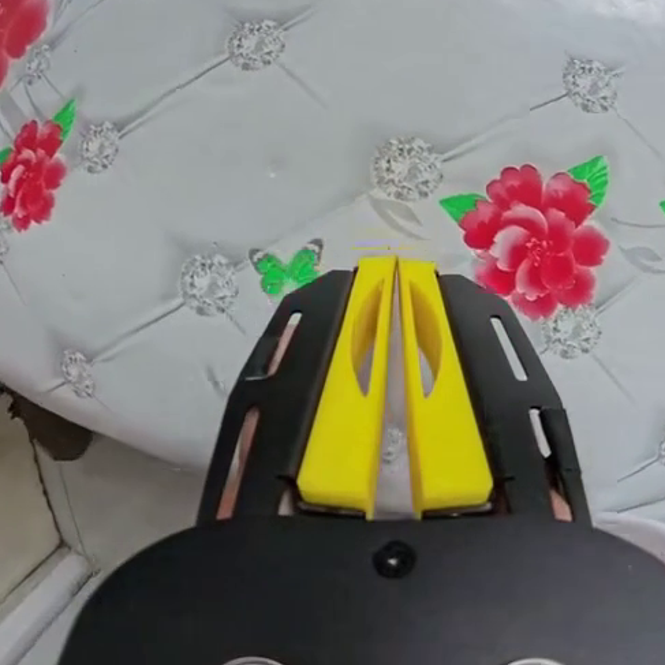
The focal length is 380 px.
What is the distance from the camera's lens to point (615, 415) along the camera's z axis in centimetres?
19.2

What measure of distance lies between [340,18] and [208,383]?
22.8cm

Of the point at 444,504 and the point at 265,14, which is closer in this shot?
the point at 444,504

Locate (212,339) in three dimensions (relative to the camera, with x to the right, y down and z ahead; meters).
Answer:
(-0.069, 0.005, 0.220)

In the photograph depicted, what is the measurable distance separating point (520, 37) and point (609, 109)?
0.070 meters

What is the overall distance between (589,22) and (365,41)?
0.145 metres

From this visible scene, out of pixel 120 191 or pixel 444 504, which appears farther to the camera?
pixel 120 191

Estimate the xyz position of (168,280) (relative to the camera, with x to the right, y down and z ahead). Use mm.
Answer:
(-98, -28, 219)

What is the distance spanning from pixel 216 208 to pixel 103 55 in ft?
0.512

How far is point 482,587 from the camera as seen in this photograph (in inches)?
1.85

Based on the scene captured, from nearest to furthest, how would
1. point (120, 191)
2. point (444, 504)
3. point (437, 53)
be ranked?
point (444, 504) < point (437, 53) < point (120, 191)

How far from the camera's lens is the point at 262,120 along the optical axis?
196 mm

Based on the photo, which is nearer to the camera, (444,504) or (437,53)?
(444,504)

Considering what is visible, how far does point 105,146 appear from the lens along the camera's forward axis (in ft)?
0.703

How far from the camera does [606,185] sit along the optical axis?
17.0 cm

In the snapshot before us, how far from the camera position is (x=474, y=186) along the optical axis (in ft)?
0.605

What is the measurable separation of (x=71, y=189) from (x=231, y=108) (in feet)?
0.424

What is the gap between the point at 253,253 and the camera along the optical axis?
0.688ft

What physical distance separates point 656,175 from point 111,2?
40.1 cm

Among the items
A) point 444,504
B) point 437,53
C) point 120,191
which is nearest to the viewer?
point 444,504

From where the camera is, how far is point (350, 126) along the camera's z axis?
0.189 m

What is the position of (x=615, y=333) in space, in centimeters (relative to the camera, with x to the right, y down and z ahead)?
(16.2, 0.7, 18.4)

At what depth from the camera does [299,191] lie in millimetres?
200
